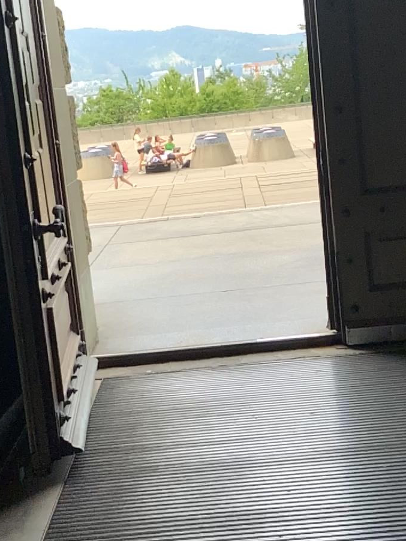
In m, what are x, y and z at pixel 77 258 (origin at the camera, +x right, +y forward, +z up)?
(-0.65, 4.92, 0.06)

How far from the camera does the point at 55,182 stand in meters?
4.85

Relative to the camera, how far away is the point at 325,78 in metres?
4.77

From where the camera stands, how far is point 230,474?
3569mm

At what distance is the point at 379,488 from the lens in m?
3.32

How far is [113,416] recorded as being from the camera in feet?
14.1

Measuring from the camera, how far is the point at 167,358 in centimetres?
497

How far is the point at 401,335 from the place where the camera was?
4.96 meters

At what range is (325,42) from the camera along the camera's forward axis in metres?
4.73

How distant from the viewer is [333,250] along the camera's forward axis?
16.2ft
